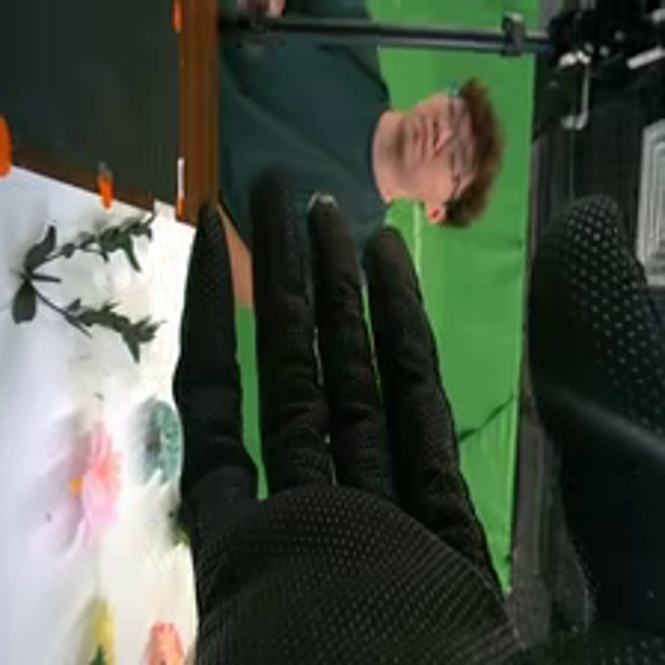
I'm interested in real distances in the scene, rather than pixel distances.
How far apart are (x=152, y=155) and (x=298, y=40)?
292 mm

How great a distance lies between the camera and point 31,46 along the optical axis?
7.41 inches

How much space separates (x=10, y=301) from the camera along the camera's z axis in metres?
0.18

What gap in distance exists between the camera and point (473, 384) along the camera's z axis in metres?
1.50

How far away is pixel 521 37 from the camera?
509mm

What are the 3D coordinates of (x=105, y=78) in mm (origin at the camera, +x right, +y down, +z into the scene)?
(-172, -106, 248)

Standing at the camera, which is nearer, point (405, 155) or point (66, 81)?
point (66, 81)

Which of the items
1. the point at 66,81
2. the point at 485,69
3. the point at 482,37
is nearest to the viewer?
the point at 66,81

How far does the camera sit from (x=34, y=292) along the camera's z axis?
19.0 cm

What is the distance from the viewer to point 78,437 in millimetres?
228

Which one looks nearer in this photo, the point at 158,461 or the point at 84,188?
the point at 84,188

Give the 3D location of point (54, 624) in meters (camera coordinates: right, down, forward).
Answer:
(-0.177, 0.105, 0.211)

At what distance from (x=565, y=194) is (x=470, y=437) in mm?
1715

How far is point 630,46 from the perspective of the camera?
43.1 cm

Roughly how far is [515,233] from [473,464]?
0.61 metres

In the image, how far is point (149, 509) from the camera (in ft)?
1.05

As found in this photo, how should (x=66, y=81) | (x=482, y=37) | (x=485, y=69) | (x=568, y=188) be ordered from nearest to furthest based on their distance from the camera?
1. (x=66, y=81)
2. (x=482, y=37)
3. (x=485, y=69)
4. (x=568, y=188)

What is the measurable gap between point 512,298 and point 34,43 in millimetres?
1611

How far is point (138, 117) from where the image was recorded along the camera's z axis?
291 mm

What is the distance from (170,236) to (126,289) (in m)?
0.09

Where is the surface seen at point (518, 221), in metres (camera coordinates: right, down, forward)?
(0.808, -0.272, 1.478)

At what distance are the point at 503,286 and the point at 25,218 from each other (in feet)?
5.23
